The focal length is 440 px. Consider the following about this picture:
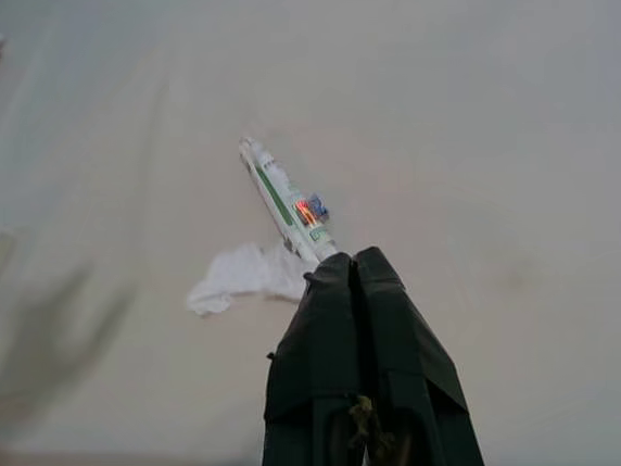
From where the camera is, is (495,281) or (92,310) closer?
(495,281)

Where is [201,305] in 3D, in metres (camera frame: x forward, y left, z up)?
(0.340, 0.084, -0.056)

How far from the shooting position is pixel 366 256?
9.7 centimetres

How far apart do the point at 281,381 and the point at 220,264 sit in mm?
290

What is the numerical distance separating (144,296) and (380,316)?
0.324 meters

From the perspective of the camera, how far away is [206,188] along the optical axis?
39.6cm

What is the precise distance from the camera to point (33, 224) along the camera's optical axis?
0.453 metres

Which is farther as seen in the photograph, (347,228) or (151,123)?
(151,123)

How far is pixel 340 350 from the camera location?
2.71 inches

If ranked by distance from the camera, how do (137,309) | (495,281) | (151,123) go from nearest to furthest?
1. (495,281)
2. (137,309)
3. (151,123)

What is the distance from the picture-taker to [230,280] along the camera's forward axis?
0.342 m

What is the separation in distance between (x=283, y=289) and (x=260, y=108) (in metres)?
0.197

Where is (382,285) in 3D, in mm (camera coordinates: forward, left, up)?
(83, -14, -10)

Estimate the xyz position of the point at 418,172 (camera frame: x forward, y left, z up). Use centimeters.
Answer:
(34.0, -8.4, 4.7)

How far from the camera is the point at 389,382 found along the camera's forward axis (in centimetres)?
6.5

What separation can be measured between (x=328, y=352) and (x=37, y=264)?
44.3cm

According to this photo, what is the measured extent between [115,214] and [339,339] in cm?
39.9

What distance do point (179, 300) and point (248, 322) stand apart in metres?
0.065

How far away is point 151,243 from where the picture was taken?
385 mm

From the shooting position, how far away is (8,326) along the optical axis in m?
0.395

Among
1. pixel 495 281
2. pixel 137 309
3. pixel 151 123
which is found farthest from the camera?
pixel 151 123

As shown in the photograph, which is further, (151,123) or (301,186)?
(151,123)

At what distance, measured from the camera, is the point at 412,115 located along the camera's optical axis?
1.212ft
